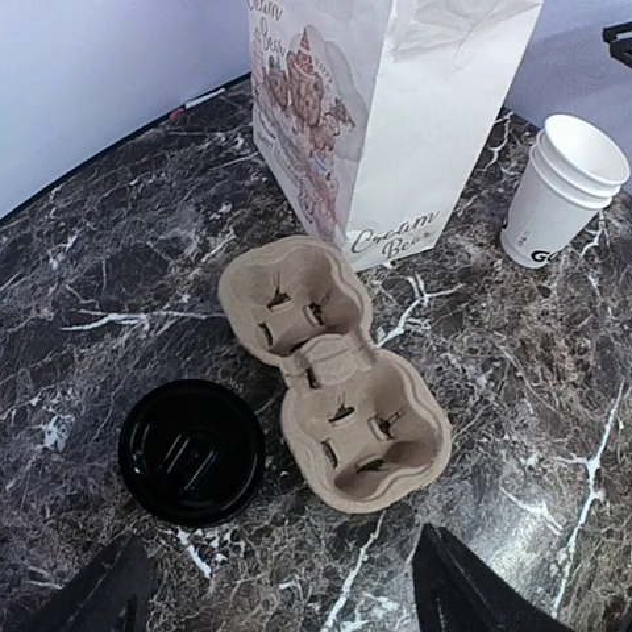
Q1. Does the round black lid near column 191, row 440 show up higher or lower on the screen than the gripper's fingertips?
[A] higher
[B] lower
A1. A

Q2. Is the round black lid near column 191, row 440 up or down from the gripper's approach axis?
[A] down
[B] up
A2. A

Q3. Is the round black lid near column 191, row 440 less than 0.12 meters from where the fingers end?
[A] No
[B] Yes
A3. A

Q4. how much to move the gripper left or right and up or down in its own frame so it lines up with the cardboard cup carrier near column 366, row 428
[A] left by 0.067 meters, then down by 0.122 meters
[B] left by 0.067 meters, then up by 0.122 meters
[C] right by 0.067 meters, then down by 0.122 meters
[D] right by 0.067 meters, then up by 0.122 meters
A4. C

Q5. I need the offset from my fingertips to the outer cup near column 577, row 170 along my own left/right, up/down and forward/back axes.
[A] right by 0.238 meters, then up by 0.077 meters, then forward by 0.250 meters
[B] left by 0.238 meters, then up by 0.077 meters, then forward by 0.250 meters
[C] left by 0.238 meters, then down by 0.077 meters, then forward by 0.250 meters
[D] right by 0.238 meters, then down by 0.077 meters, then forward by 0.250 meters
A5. A

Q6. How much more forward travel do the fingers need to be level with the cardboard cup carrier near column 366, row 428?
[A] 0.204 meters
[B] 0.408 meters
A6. A

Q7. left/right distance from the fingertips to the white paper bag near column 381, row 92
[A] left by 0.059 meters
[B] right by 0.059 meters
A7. B

